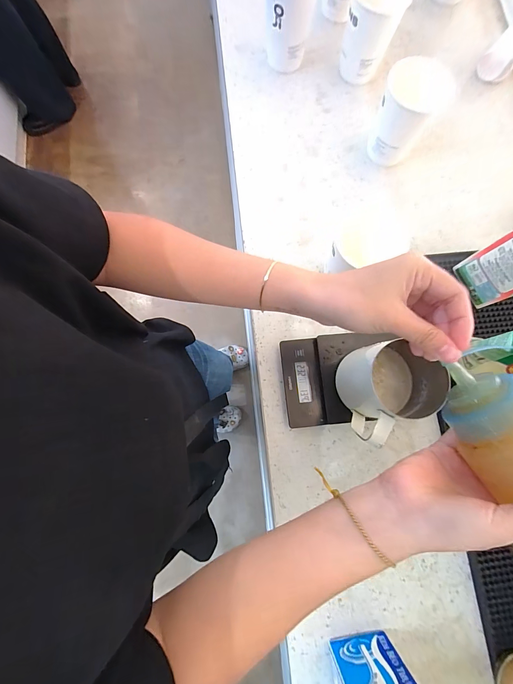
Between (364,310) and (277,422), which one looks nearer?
(364,310)

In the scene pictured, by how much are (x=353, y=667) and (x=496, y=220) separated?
0.626m

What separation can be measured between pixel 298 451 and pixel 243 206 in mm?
386

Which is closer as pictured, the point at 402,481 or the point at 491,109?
the point at 402,481

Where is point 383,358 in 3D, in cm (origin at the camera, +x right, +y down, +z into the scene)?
(16.3, 2.1, 38.7)

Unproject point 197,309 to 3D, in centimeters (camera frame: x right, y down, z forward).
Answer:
(-23.6, -13.2, 121.3)

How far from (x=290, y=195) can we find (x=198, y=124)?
1.222 metres

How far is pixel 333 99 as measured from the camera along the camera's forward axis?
52.7cm

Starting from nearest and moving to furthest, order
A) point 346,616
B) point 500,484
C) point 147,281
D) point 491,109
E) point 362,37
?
point 500,484 < point 147,281 < point 346,616 < point 362,37 < point 491,109

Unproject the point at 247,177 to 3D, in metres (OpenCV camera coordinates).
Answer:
(-0.014, -0.271, 0.498)

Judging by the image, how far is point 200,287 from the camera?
279mm

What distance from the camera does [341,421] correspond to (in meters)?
0.400

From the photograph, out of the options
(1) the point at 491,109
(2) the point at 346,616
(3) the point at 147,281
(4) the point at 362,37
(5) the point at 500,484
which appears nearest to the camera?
(5) the point at 500,484

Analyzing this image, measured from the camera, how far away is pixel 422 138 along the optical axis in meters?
0.512

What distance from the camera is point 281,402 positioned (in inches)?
16.92

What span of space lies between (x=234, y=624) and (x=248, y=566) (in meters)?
0.035

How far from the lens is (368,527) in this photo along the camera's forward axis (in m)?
0.213

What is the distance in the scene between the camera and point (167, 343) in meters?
0.437

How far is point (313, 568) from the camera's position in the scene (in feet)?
0.715

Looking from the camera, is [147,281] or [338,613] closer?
[147,281]

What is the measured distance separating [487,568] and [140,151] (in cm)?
173.6

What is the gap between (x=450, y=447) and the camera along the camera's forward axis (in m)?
0.243

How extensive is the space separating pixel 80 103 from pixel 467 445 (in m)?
1.893
